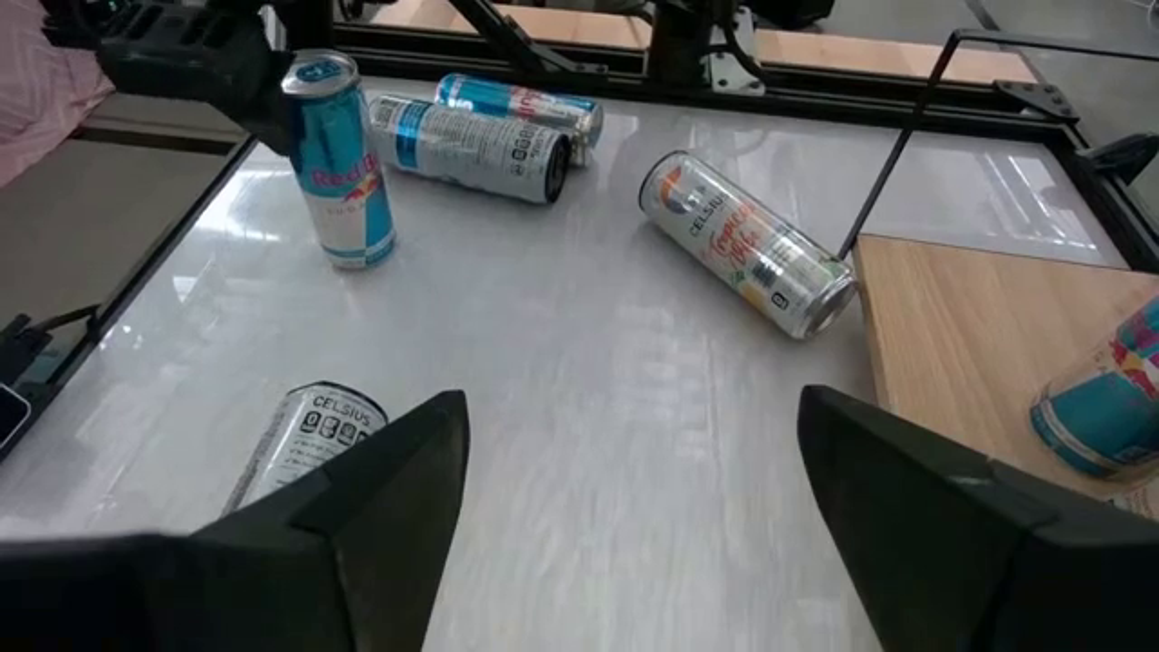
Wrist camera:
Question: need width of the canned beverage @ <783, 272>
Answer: roughly 54 mm

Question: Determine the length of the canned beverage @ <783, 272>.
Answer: Estimated 159 mm.

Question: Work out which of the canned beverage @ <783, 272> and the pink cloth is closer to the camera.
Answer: The canned beverage, it seems.

